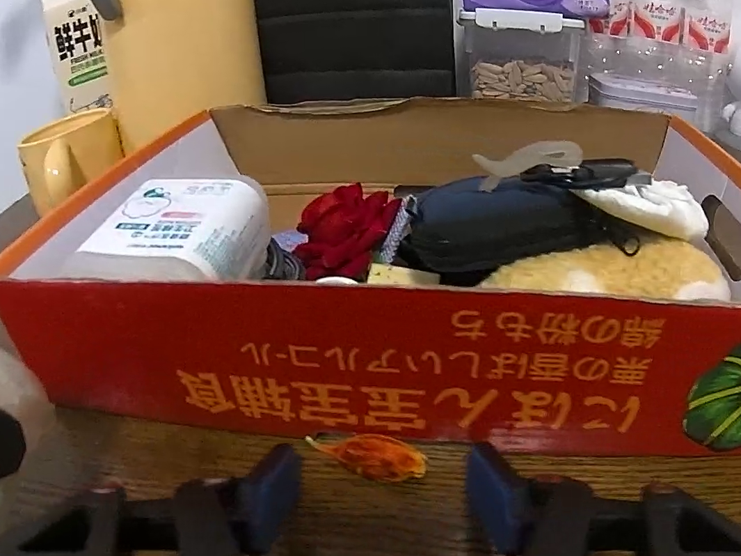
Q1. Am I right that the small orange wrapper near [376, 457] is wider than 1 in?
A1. No

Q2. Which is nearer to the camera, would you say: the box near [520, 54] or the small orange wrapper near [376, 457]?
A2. The small orange wrapper is closest.

